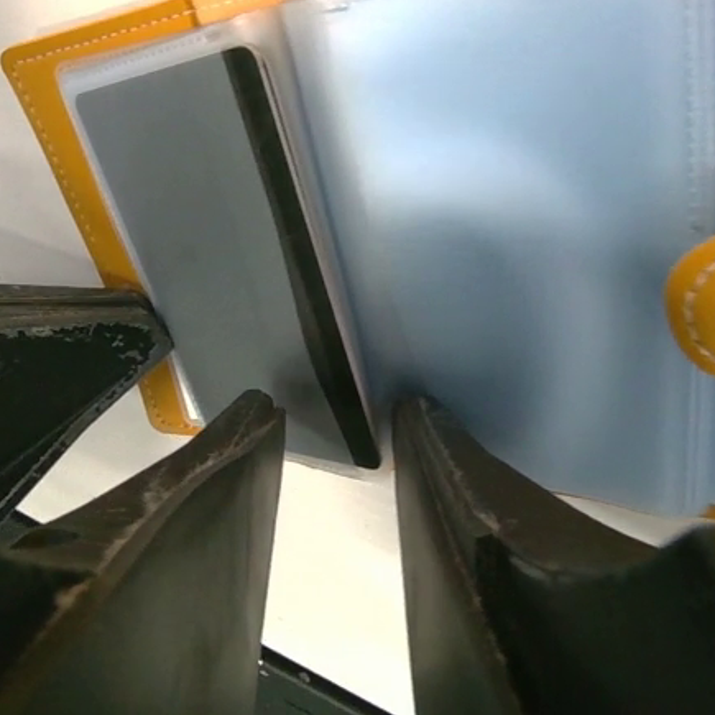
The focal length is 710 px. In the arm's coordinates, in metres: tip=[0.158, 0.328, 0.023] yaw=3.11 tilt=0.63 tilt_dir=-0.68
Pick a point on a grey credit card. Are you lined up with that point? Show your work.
Grey credit card: pixel (179, 125)
Where the gripper would land if lowered straight down: (336, 404)
Gap right in the picture ≈ -0.035 m
Gap up in the picture ≈ 0.055 m
Picture right, in the arm's axes = (cos(yaw), sin(yaw)) = (cos(3.11), sin(3.11)) = (-1.000, 0.032)
Picture up, in the arm's axes = (-sin(yaw), cos(yaw)) = (-0.032, -1.000)
Move = gap right × picture right + gap up × picture up = -0.035 × (-1.000, 0.032) + 0.055 × (-0.032, -1.000) = (0.033, -0.056) m
Target = tip + move = (0.158, 0.328) + (0.033, -0.056) = (0.191, 0.272) m
Distance to move = √(0.033² + (-0.056)²) = 0.065 m
Lined up (within 0.02 m)? 0.065 ≥ 0.02, so no
